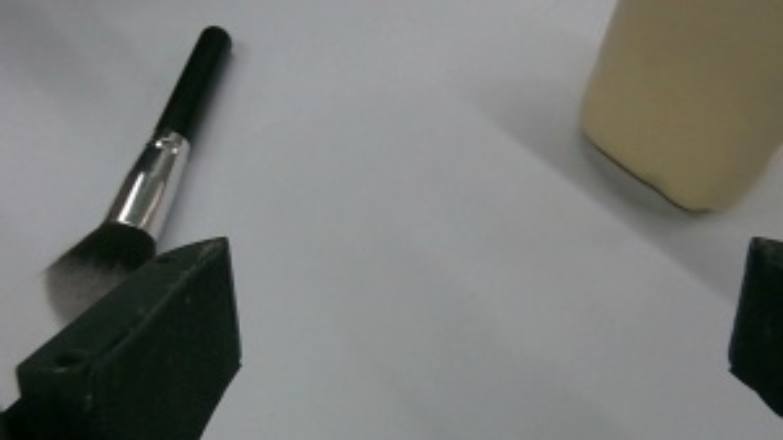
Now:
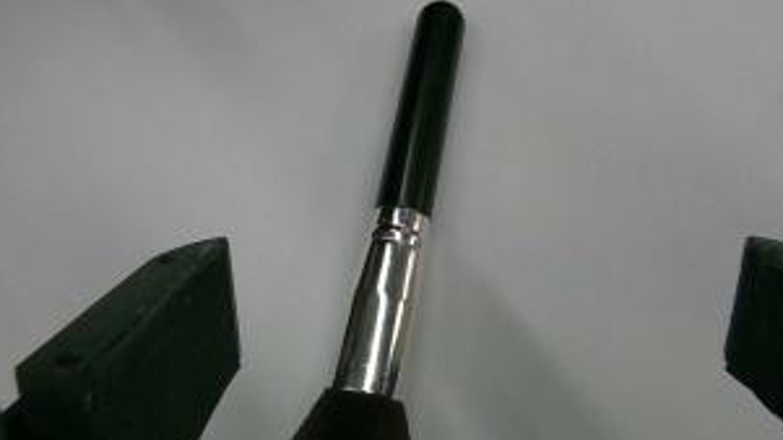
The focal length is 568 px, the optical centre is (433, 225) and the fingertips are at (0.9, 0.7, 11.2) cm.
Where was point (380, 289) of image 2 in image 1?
[143, 172]
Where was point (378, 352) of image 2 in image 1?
[133, 201]
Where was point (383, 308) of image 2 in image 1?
[143, 181]
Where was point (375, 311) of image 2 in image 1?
[136, 183]
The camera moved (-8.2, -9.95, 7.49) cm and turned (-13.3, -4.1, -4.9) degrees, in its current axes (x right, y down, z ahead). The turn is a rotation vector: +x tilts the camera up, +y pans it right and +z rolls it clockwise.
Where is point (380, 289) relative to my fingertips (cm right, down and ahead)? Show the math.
In image 1: (143, 172)
Lens distortion: small
Corrected for the turn = (143, 172) rotated by (13.3, 4.1, 4.9) degrees = (190, 14)
Disparity in y = 14 - 289 = -275 px
Pixels from centre = 14 - 225 = -211 px
Depth = (focal length × move down - pixels from centre × move ahead) / disparity = (568 × (-9.95) - (-211) × 7.49) / (-275) = (-5651.6 - (-1580.39)) / (-275) = -4071.21 / (-275) = 14.8 cm
Right of the camera = (x - centre x) × depth / focal length = (380 - 433) × 14.8 / 568 = -1.4 cm
Down from the camera = (y - centre y) × depth / focal length = (289 - 225) × 14.8 / 568 = 1.7 cm
From the fingertips = (right, down, depth) - fingertips = (-1.4, 1.7, 14.8) - (0.9, 0.7, 11.2) = (-2.3, 1.0, 3.6) cm
Would the fingertips close on that exact spot? no
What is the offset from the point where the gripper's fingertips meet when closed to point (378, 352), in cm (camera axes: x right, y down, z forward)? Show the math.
In image 1: (133, 201)
Lens distortion: small
Corrected for the turn = (133, 201) rotated by (13.3, 4.1, 4.9) degrees = (181, 44)
Disparity in y = 44 - 352 = -308 px
Pixels from centre = 44 - 225 = -181 px
Depth = (focal length × move down - pixels from centre × move ahead) / disparity = (568 × (-9.95) - (-181) × 7.49) / (-308) = (-5651.6 - (-1355.69)) / (-308) = -4295.91 / (-308) = 13.9 cm
Right of the camera = (x - centre x) × depth / focal length = (378 - 433) × 13.9 / 568 = -1.3 cm
Down from the camera = (y - centre y) × depth / focal length = (352 - 225) × 13.9 / 568 = 3.1 cm
From the fingertips = (right, down, depth) - fingertips = (-1.3, 3.1, 13.9) - (0.9, 0.7, 11.2) = (-2.2, 2.4, 2.7) cm
Would the fingertips close on that exact spot? no
